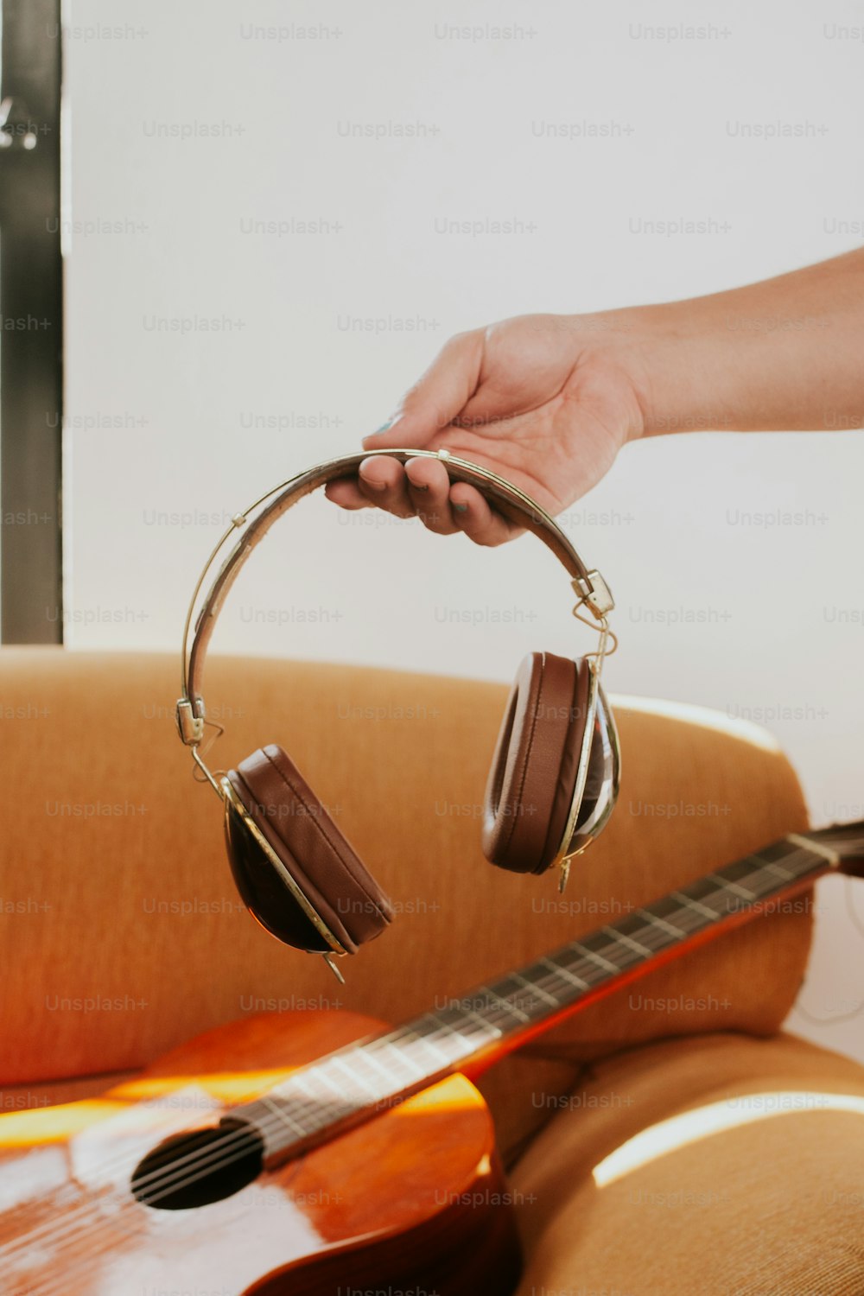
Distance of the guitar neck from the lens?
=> About 0.821 metres.
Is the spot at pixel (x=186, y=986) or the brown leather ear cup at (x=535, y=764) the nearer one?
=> The brown leather ear cup at (x=535, y=764).
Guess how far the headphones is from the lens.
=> About 0.515 metres.
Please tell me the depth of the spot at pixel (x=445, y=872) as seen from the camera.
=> About 0.919 metres.
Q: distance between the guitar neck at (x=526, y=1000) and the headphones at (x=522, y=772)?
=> About 0.353 metres.
